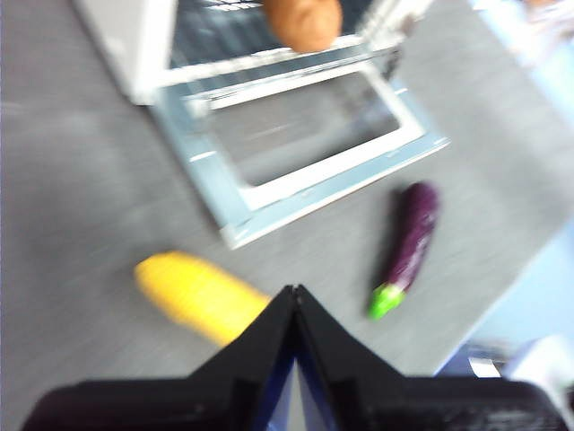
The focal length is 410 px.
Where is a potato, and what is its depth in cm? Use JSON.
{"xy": [303, 21], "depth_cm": 35.4}
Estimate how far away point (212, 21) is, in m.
0.440
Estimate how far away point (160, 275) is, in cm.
30.5
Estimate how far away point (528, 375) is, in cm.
43.7
